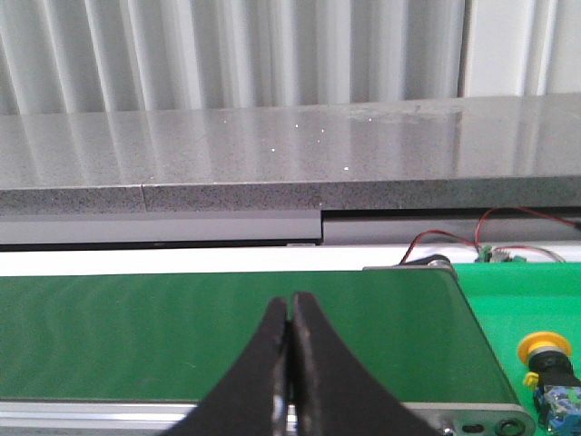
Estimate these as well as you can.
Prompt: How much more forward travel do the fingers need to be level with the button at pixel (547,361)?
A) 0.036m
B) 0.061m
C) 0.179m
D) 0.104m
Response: C

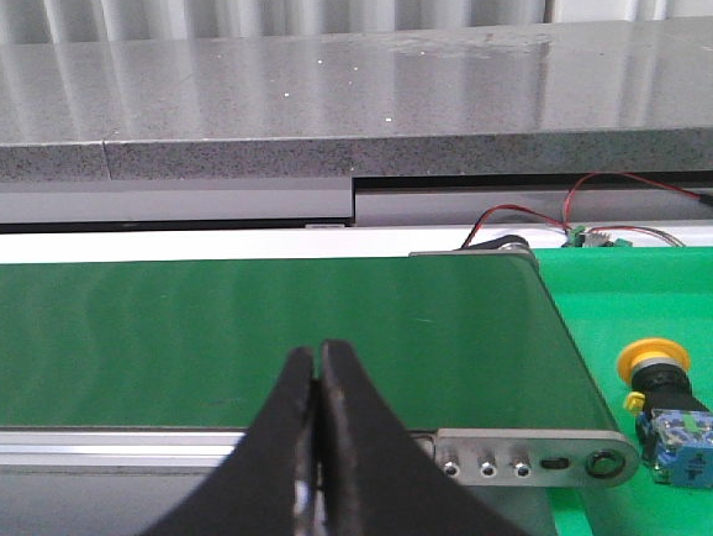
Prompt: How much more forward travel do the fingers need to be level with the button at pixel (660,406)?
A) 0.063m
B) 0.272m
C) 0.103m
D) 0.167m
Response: D

